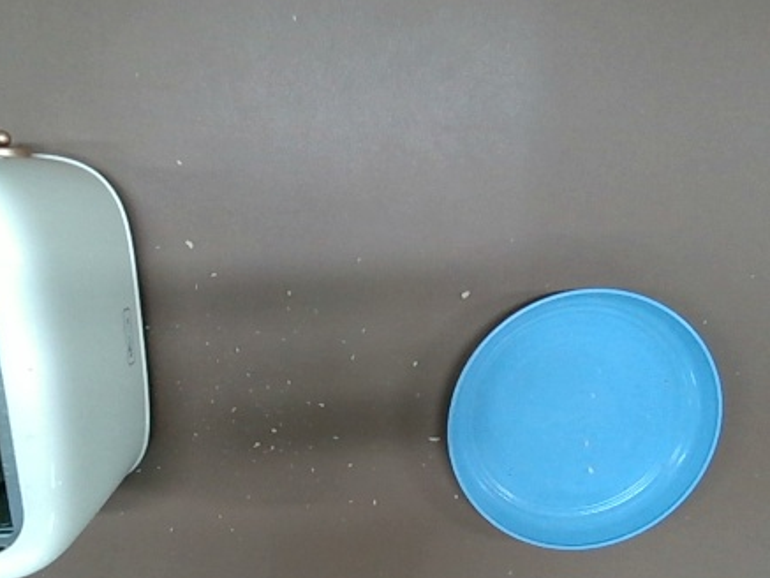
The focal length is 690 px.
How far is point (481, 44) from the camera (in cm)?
44.5
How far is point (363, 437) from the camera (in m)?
0.513
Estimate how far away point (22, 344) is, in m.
0.325
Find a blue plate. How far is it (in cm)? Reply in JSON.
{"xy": [587, 404], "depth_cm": 50.3}
